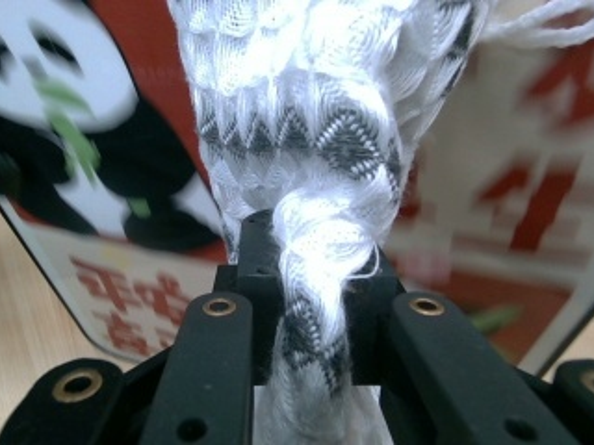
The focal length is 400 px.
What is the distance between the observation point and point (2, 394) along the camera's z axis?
1.070ft

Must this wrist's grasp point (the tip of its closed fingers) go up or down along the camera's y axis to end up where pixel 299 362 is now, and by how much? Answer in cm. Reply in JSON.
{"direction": "down", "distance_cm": 1.9}

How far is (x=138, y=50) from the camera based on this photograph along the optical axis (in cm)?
13.7

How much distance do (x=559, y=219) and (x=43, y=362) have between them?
15.21 inches

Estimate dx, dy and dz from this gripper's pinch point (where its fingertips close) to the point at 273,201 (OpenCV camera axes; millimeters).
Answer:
(-5, -11, -25)

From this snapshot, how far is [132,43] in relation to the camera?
136 millimetres

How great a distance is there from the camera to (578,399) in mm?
58

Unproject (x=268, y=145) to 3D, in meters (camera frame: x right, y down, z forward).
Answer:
(-0.006, -0.015, 0.080)

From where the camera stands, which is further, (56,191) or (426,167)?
(56,191)

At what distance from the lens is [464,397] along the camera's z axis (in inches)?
2.11

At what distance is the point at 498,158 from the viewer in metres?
0.132

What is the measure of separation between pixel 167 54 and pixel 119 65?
0.022m

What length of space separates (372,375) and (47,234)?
0.742 feet

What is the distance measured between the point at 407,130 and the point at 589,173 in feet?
0.270

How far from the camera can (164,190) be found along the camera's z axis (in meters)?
0.181

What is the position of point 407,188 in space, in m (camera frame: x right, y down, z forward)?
(0.039, -0.012, 0.148)

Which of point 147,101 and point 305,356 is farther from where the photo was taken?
point 147,101

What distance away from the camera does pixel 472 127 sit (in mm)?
128

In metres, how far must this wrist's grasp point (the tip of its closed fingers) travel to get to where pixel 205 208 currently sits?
0.082

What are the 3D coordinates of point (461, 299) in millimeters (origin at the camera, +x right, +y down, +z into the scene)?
(70, 33, 178)

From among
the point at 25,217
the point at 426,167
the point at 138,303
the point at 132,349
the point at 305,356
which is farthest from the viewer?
the point at 132,349

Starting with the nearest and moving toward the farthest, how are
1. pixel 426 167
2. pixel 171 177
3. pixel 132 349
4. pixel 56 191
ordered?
1. pixel 426 167
2. pixel 171 177
3. pixel 56 191
4. pixel 132 349

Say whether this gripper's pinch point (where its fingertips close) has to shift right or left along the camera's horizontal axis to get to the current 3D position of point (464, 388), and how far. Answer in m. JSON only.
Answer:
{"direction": "right", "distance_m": 0.022}

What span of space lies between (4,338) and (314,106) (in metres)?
0.410

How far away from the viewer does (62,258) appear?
9.73 inches

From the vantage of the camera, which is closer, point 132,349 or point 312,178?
point 312,178

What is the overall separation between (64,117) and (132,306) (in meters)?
0.141
